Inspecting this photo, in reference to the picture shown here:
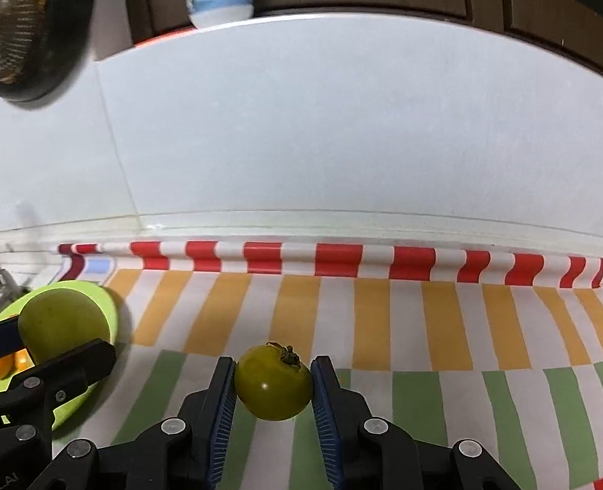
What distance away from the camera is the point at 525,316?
0.257m

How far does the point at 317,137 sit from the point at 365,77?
0.224ft

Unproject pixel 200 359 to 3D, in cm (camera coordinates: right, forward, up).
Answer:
(-8.3, 24.2, -9.3)

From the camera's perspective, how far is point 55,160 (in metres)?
0.298

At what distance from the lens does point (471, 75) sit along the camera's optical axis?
217mm

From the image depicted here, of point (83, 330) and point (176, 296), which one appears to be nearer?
point (83, 330)

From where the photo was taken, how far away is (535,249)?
28.1cm

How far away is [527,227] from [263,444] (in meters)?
0.327

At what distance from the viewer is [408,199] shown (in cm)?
29.3

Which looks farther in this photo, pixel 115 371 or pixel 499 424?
pixel 115 371

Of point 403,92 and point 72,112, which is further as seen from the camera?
point 72,112

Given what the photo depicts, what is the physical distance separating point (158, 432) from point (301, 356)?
0.187 metres

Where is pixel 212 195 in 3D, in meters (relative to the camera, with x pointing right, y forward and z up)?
(-0.089, 0.315, 0.051)

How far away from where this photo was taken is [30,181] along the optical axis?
31.8 cm

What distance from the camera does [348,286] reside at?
1.009 feet

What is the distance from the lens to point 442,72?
8.68 inches

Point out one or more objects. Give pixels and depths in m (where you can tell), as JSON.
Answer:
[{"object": "plate", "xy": [102, 307]}, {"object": "apple", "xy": [63, 327], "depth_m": 0.111}, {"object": "small green tomato", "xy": [272, 381], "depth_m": 0.097}]

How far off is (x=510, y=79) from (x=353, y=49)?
5.54 inches
